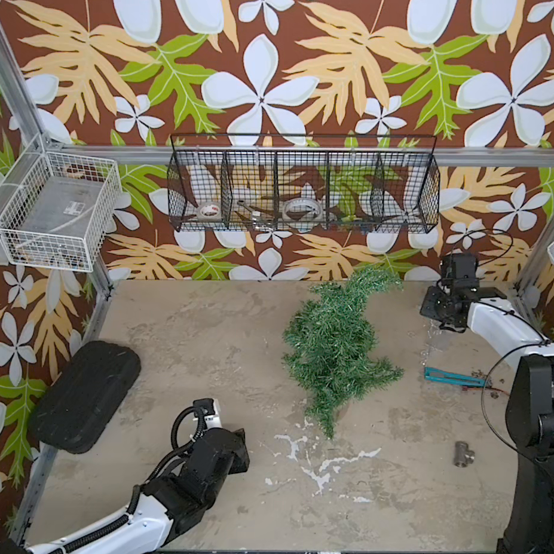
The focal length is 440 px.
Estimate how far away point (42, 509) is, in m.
0.872
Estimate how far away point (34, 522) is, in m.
0.846
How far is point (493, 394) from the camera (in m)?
1.015
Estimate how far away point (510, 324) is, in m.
0.666
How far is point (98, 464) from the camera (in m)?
0.914
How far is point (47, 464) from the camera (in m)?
0.952
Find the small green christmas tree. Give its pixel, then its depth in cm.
(331, 339), 70.1 cm
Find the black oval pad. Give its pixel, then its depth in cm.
(71, 413), 90.9 cm
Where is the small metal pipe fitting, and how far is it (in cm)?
(463, 455), 90.1 cm
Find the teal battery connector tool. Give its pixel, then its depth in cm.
(441, 377), 101.9 cm
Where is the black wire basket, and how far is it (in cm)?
(227, 183), 98.4 cm
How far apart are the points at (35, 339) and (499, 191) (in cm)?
111.5
